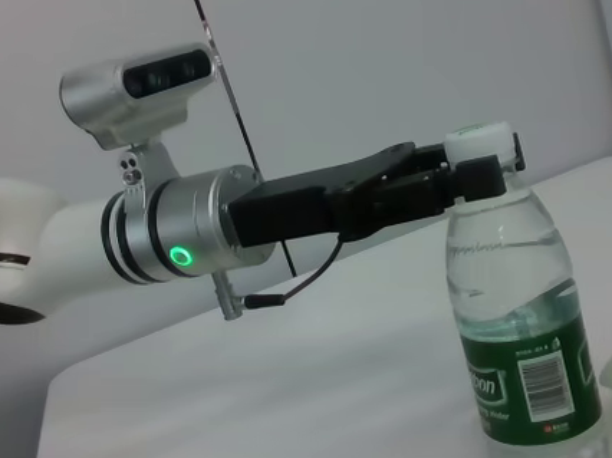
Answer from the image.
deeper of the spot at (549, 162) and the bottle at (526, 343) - the spot at (549, 162)
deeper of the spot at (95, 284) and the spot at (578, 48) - the spot at (578, 48)
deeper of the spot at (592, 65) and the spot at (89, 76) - the spot at (592, 65)
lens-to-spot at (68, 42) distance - 742 mm
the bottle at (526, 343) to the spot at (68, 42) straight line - 509 mm
